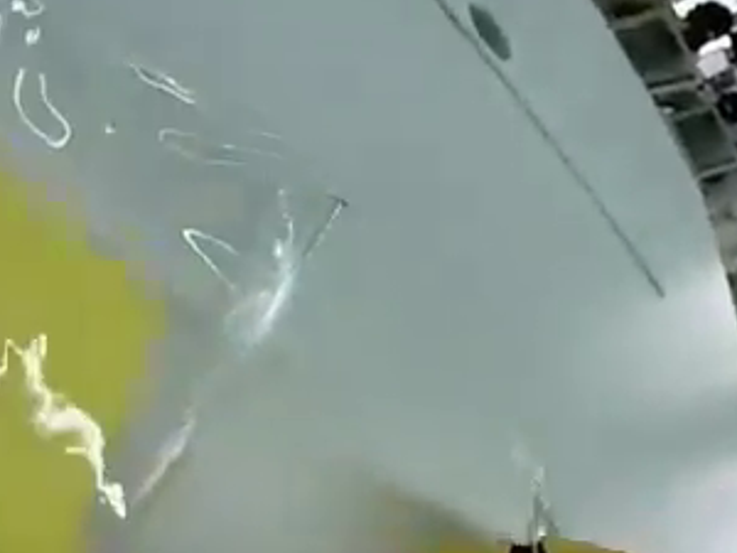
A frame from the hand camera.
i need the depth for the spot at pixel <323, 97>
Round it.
0.16 meters.

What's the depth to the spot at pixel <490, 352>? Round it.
0.17 meters.

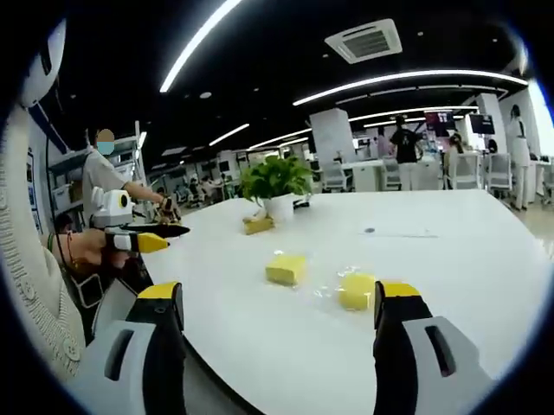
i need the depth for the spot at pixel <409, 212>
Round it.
0.63 meters.

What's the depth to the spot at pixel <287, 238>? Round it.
0.69 meters.

